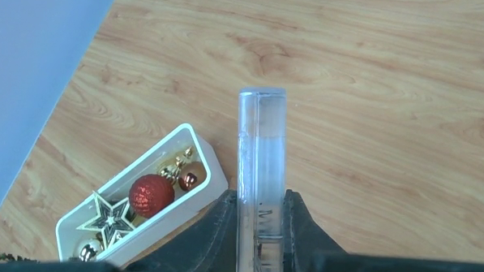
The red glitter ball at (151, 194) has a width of 5 centimetres.
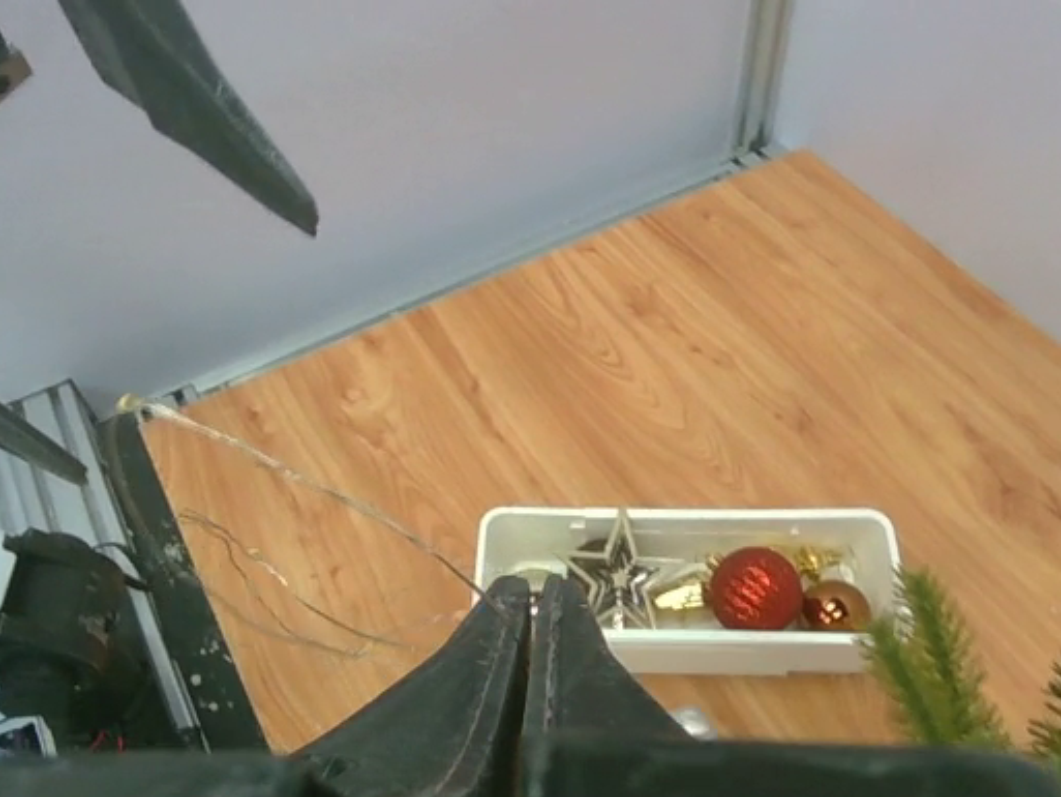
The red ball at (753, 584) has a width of 6 centimetres.
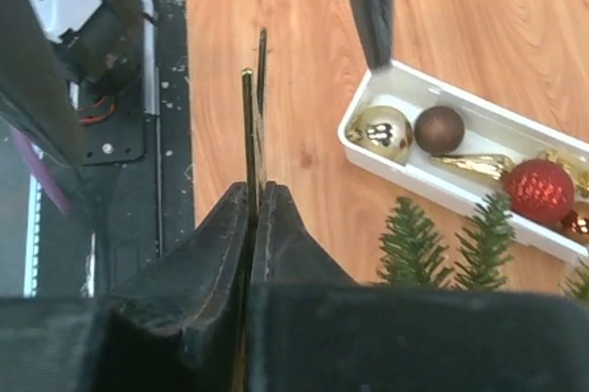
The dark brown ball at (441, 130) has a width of 4 centimetres.
